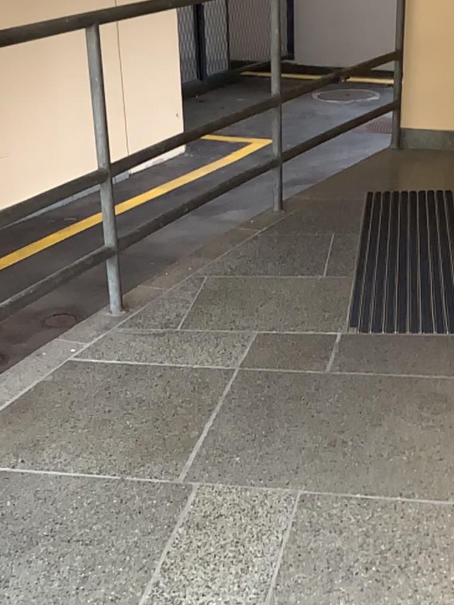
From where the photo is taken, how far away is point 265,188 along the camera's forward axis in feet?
15.3

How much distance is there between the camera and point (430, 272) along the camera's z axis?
12.3ft

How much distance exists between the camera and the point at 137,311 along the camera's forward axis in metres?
3.49

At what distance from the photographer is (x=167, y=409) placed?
9.10 feet

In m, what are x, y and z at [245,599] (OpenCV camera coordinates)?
(0.04, 0.57, 1.95)

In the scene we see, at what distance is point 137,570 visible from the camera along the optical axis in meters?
2.06

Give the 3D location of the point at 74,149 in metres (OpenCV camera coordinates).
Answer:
(-0.46, -0.46, 3.18)

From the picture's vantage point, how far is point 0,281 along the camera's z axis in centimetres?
285

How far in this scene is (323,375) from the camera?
295cm

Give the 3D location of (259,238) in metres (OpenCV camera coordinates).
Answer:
(0.13, -0.26, 4.21)

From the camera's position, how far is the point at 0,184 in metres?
2.85

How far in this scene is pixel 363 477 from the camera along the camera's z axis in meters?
2.37
